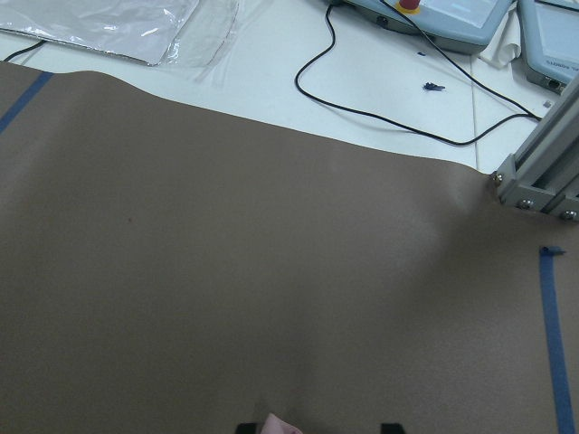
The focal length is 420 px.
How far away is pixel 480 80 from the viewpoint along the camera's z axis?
585mm

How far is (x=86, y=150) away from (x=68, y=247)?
80 mm

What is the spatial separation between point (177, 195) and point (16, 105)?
152 mm

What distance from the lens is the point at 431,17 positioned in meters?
0.598

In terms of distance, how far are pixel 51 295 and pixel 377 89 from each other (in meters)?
0.452

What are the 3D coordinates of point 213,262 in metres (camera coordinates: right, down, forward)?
(-0.047, 0.027, 0.263)

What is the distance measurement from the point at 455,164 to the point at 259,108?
0.254 m

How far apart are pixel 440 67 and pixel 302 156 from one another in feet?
1.234

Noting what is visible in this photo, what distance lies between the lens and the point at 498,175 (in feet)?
1.043

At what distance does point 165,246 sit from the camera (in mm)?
266

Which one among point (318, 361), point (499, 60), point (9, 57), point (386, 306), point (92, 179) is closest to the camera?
point (318, 361)

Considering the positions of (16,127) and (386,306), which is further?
(16,127)

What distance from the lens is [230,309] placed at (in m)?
0.247

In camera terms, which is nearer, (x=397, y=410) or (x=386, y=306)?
(x=397, y=410)

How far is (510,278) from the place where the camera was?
28.1 cm

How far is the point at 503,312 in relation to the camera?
266 millimetres

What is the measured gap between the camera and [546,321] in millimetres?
266

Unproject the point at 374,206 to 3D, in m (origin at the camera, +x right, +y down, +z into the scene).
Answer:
(0.061, -0.009, 0.303)

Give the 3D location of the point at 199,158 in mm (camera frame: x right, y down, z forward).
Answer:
(-66, -45, 309)

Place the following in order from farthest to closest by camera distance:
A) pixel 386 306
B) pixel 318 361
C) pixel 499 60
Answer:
pixel 499 60, pixel 386 306, pixel 318 361

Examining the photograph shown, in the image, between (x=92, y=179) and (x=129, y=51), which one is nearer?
(x=92, y=179)

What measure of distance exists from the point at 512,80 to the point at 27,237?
0.618 meters

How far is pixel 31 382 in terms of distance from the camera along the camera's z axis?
21.3 cm
